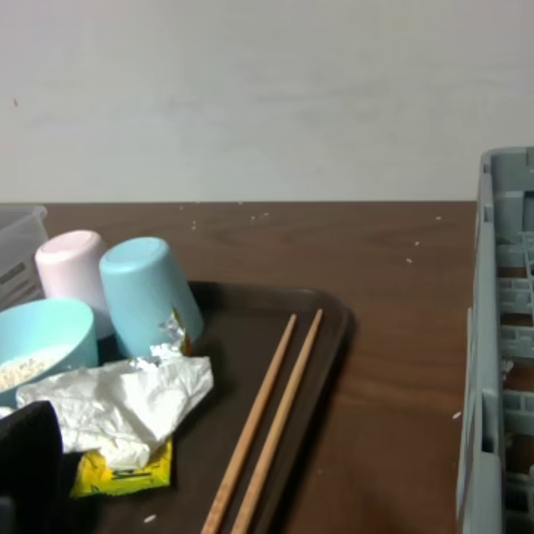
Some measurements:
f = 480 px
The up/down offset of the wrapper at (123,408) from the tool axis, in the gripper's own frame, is 13.8 cm down.
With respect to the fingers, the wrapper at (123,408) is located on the left.
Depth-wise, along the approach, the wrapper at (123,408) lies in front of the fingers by 16.6 cm.
